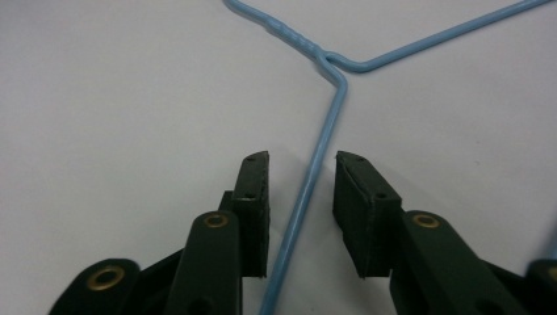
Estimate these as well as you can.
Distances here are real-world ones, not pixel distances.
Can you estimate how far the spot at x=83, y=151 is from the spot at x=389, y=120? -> 13.1 cm
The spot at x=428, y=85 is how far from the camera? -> 12.7 cm
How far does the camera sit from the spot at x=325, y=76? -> 13.1 cm
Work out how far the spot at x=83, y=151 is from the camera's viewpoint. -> 12.0 cm
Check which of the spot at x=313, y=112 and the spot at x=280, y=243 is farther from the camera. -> the spot at x=313, y=112
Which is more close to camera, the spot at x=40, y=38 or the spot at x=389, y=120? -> the spot at x=389, y=120
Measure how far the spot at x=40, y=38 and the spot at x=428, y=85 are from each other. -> 19.4 cm
